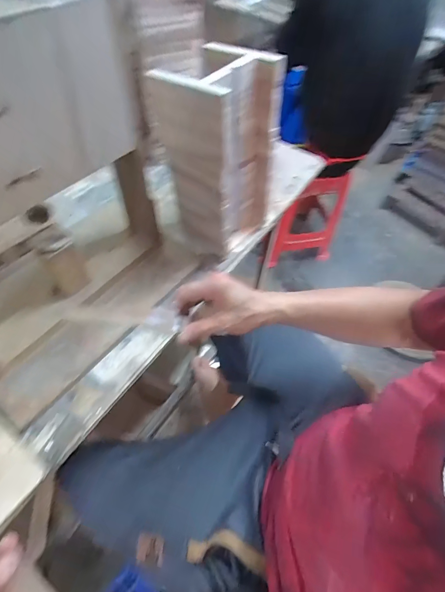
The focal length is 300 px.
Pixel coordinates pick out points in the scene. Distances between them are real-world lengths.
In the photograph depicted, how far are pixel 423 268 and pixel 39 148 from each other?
5.603ft

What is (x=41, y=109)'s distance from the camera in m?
0.359

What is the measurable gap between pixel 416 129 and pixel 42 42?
2.051 m

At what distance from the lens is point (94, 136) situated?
15.92 inches

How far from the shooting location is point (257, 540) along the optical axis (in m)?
0.409

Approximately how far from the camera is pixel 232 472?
1.553 feet

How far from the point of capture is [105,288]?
60.2 centimetres

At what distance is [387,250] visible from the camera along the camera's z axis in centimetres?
155.5

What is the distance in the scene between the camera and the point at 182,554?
40.8 centimetres

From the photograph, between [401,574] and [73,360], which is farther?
[73,360]

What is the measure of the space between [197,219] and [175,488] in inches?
19.92

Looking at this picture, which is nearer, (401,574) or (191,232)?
(401,574)

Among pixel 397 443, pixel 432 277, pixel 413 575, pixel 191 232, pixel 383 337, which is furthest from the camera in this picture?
pixel 432 277

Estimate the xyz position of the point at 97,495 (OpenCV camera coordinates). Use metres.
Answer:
(-0.178, 0.285, 0.426)

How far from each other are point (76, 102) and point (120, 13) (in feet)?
1.403

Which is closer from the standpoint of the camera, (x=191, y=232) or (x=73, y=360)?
(x=73, y=360)

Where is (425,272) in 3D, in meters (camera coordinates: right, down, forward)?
(1.044, -0.120, 1.534)

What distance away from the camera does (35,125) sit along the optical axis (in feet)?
1.225

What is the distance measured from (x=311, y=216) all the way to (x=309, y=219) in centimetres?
3.0

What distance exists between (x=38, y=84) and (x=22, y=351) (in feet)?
1.306

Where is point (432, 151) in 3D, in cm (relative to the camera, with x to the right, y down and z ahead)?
(103.0, -71.1, 146.5)

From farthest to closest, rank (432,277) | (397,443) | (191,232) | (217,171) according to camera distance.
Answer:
(432,277), (191,232), (217,171), (397,443)

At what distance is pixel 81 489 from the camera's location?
1.392 feet
